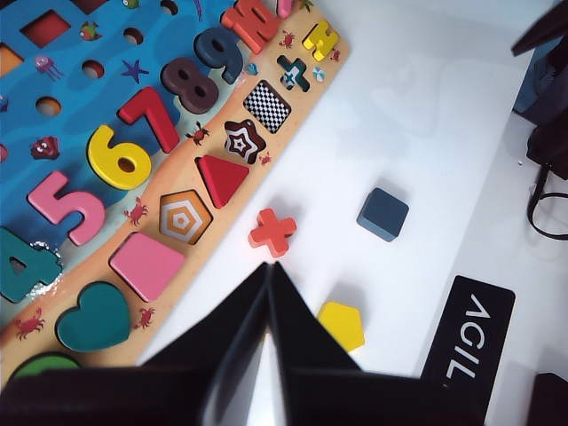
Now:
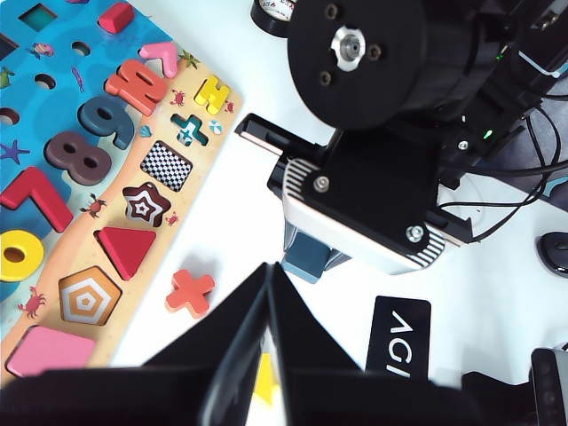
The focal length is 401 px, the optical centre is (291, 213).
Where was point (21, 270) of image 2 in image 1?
[130, 180]
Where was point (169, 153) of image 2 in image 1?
[271, 95]
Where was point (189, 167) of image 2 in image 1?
[287, 111]
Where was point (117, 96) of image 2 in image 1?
[231, 30]
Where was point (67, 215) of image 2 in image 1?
[175, 138]
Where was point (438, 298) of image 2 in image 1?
[525, 291]
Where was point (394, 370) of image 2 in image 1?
[462, 352]
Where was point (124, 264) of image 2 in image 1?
[218, 193]
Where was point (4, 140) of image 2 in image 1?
[129, 59]
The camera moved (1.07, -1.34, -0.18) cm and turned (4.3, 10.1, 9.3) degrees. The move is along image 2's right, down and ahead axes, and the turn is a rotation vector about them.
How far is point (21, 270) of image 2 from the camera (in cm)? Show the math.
Same point in image 1: (130, 180)
Lens distortion: small
Corrected for the turn = (130, 180) rotated by (-4.3, -10.1, -9.3) degrees = (40, 243)
Parallax in y = 243 - 270 = -27 px
Pixels from centre = 243 - 213 = 30 px
Depth = (focal length × move down - pixels from centre × move ahead) / parallax = (401 × (-1.34) - 30 × (-0.18)) / (-27) = (-537.34 - (-5.4)) / (-27) = -531.94 / (-27) = 19.7 cm
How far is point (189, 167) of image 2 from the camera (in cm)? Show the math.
Same point in image 1: (287, 111)
Lens distortion: small
Corrected for the turn = (287, 111) rotated by (-4.3, -10.1, -9.3) degrees = (202, 148)
Parallax in y = 148 - 167 = -19 px
Pixels from centre = 148 - 213 = -65 px
Depth = (focal length × move down - pixels from centre × move ahead) / parallax = (401 × (-1.34) - (-65) × (-0.18)) / (-19) = (-537.34 - 11.7) / (-19) = -549.04 / (-19) = 28.9 cm
